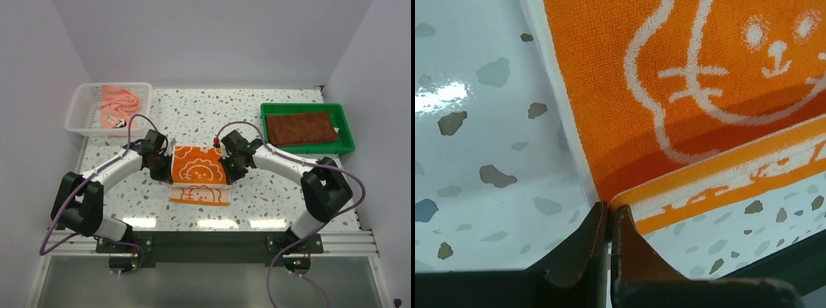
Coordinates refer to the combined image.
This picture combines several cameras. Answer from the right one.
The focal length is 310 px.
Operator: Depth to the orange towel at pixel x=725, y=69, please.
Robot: 161 mm
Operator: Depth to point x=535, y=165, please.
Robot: 166 mm
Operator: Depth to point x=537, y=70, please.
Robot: 141 mm
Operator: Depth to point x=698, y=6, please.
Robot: 141 mm
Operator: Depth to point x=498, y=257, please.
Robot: 192 mm
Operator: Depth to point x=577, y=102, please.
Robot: 146 mm
